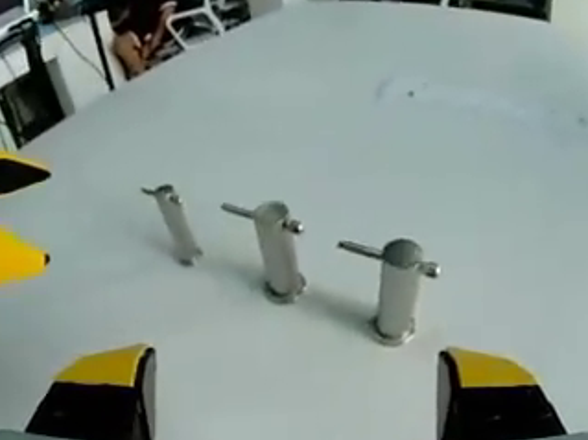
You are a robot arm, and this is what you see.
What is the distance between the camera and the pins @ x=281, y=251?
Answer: ~0.216m
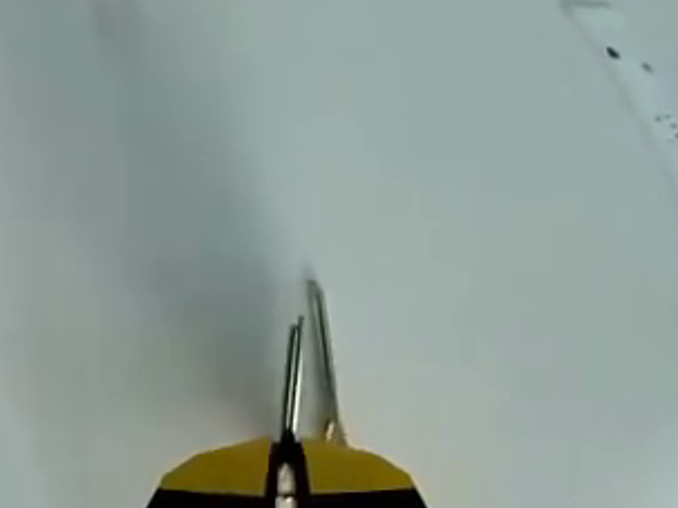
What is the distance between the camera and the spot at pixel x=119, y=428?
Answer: ~0.119m
